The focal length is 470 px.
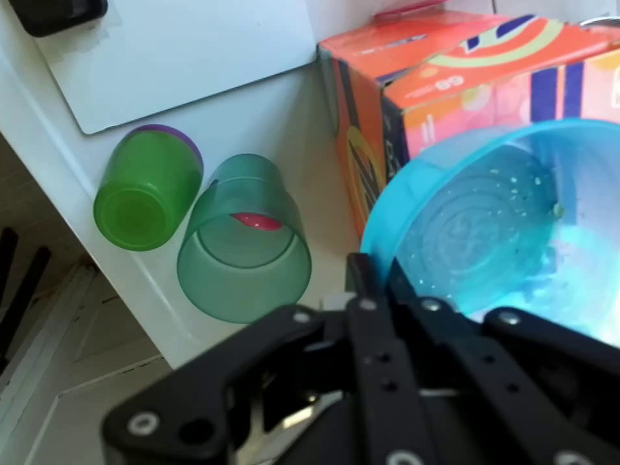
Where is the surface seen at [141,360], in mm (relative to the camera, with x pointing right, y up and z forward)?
(-367, -277, 1010)

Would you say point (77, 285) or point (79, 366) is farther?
point (77, 285)

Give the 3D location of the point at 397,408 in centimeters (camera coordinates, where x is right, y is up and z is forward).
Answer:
(1.5, -3.0, 8.2)

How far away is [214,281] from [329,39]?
204mm

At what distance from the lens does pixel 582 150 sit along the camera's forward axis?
6.93 inches

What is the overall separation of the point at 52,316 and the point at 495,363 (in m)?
1.351

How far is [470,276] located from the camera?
0.211 m

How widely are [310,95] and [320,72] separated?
0.067ft

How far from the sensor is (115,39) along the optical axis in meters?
0.351

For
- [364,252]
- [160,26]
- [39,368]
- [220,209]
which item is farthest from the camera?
[39,368]

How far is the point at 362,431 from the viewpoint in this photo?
0.078 meters

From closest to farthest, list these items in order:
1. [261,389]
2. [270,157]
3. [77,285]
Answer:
[261,389], [270,157], [77,285]

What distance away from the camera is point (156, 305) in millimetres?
469

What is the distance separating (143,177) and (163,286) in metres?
0.176

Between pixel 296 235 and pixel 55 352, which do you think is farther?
pixel 55 352

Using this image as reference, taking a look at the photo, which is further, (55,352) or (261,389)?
(55,352)

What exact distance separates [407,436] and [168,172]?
0.294 m

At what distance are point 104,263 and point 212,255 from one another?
200mm

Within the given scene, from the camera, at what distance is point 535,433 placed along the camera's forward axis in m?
0.077

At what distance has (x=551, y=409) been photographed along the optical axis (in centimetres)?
8.3

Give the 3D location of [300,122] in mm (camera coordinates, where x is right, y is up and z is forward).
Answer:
(-8, 94, 402)

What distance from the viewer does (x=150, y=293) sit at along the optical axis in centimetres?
46.3

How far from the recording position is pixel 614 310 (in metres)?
0.192
